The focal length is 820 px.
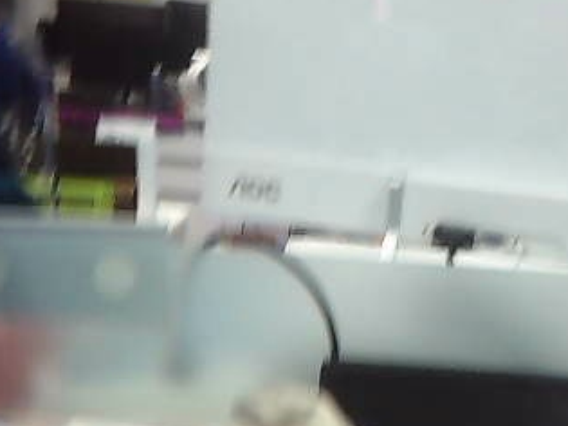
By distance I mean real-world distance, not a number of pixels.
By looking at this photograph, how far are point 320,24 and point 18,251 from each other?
377 mm

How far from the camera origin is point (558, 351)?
0.68 meters

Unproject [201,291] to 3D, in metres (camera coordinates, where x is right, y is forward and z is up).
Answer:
(-0.069, 0.691, -0.066)

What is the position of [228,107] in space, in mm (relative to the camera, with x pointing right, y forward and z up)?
(-60, 897, 115)

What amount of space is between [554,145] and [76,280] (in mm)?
473

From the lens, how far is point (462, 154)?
0.83 m

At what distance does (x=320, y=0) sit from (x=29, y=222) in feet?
1.22

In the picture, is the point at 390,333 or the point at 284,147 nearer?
the point at 390,333

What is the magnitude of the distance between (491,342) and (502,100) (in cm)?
26.2

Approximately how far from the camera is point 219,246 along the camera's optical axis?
2.237 ft

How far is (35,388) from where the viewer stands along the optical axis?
716 millimetres

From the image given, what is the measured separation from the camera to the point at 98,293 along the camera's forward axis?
2.285 ft

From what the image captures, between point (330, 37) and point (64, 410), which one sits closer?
point (64, 410)

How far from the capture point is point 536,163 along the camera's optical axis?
0.81m

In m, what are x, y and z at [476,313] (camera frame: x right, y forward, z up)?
(0.162, 0.679, -0.085)

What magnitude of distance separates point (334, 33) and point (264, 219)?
21.5 cm

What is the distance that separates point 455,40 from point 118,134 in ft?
1.36

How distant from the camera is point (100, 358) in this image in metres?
0.71

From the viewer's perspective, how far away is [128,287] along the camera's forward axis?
2.277 ft

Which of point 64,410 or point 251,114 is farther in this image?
point 251,114

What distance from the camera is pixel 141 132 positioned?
1.00 m
